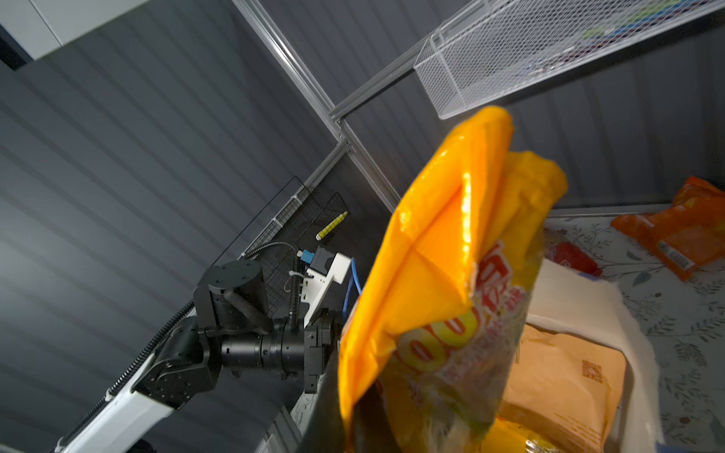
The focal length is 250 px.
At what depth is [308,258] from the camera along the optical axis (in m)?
0.314

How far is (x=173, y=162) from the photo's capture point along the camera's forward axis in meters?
0.615

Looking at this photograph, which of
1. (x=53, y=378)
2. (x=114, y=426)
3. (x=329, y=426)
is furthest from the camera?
(x=53, y=378)

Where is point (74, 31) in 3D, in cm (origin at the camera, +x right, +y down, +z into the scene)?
(-56.1, -36.3, 51.9)

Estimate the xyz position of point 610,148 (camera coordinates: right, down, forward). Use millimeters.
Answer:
(488, -125, 474)

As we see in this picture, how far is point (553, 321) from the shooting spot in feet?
1.223

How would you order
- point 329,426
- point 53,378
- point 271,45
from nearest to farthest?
point 329,426 < point 53,378 < point 271,45

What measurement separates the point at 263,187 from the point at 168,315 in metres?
0.374

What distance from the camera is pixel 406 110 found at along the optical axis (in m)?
0.676

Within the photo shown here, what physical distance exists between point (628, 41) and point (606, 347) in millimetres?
341

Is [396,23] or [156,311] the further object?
[156,311]

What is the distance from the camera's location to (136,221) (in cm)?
57.5

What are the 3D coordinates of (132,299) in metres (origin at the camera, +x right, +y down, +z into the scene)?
(-0.485, 0.165, 0.569)

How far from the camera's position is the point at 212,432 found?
2.167 ft

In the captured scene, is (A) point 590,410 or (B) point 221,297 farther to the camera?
(A) point 590,410

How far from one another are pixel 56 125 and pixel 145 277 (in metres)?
0.331

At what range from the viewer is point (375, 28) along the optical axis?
56.7cm

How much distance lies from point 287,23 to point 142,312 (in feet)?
2.544

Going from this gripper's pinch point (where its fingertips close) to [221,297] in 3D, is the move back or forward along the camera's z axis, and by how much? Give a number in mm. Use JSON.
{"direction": "forward", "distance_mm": 175}

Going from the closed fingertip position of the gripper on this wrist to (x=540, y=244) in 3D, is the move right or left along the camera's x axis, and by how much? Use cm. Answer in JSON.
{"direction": "right", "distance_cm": 6.6}

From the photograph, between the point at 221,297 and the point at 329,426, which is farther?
the point at 221,297

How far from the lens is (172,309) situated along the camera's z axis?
61.0 cm

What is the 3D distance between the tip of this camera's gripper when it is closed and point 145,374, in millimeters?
302

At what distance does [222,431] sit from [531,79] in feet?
3.214

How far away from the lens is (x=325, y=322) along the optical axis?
28.7 centimetres

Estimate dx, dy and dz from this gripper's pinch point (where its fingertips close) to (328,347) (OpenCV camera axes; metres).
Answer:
(-0.022, 0.081, 0.186)

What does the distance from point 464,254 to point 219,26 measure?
870 mm
